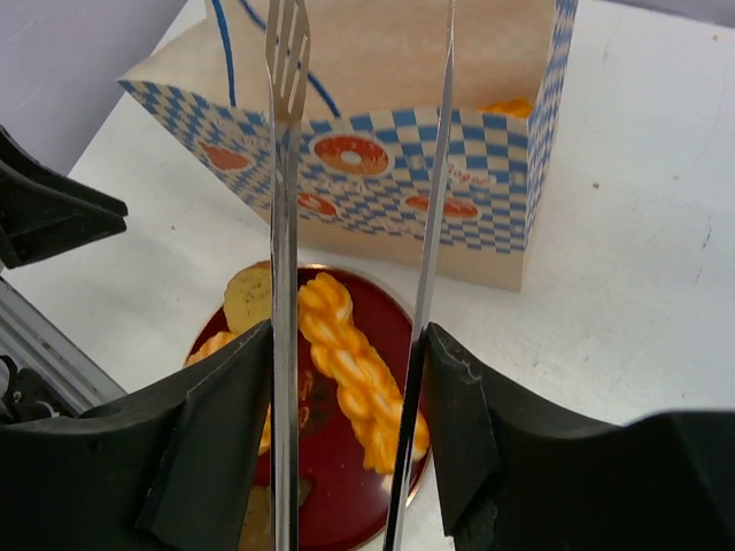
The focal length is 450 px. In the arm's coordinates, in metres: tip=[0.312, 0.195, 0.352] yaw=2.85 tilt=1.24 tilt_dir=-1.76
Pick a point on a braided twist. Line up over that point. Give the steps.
Braided twist: at (369, 395)
Going straight down, the gripper lands at: (458, 404)
Error right in the picture ≈ -0.085 m
Error up in the picture ≈ 0.008 m
Picture right, in the arm's axes = (cos(yaw), sin(yaw)) = (cos(2.85), sin(2.85)) = (-0.958, 0.287)
Picture up, in the arm's axes = (-sin(yaw), cos(yaw)) = (-0.287, -0.958)
Move = error right * picture right + error up * picture up = -0.085 * (-0.958, 0.287) + 0.008 * (-0.287, -0.958) = (0.079, -0.032) m
Target = tip + move = (0.312, 0.195) + (0.079, -0.032) = (0.391, 0.163) m
Length of the move = sqrt(0.079^2 + (-0.032)^2) = 0.085 m
Lined up to begin with (within 0.02 m)? 0.085 >= 0.02, so no
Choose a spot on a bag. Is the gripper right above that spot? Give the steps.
Bag: at (379, 51)
Going straight down, the gripper lands at: (458, 404)
Error right in the picture ≈ -0.031 m
Error up in the picture ≈ 0.288 m
Picture right, in the arm's axes = (cos(yaw), sin(yaw)) = (cos(2.85), sin(2.85)) = (-0.958, 0.287)
Picture up, in the arm's axes = (-sin(yaw), cos(yaw)) = (-0.287, -0.958)
Move = error right * picture right + error up * picture up = -0.031 * (-0.958, 0.287) + 0.288 * (-0.287, -0.958) = (-0.053, -0.285) m
Target = tip + move = (0.312, 0.195) + (-0.053, -0.285) = (0.259, -0.090) m
Length of the move = sqrt((-0.053)^2 + (-0.285)^2) = 0.290 m
Lined up (within 0.02 m)? 0.290 >= 0.02, so no
